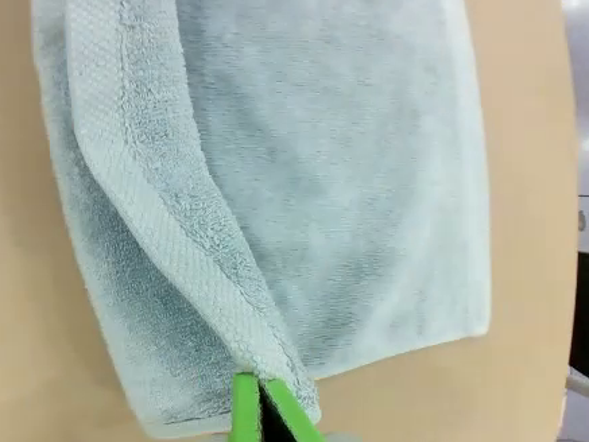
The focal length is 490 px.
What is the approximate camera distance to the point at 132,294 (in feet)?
0.55

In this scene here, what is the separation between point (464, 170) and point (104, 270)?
0.21 m

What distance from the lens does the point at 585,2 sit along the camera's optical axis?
65.66 inches

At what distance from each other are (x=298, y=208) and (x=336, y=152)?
0.04 meters

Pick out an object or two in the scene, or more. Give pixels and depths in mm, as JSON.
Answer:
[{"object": "towel", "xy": [291, 139], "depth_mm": 236}]

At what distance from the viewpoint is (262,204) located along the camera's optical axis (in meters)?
0.23

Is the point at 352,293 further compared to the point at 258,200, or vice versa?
the point at 352,293

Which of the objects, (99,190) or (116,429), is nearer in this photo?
(99,190)

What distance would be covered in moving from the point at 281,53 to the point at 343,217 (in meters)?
0.09

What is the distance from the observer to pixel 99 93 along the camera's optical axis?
0.16 m

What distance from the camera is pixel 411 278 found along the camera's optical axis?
267mm

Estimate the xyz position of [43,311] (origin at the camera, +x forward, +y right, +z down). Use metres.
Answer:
(0.194, -0.111, 0.039)

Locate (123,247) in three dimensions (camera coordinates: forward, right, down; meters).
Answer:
(0.169, -0.062, 0.009)

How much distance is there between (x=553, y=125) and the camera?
31.3 cm

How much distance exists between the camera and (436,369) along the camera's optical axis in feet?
0.91

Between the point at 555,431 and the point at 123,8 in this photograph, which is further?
the point at 555,431

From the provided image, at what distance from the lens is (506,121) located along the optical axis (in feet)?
0.96
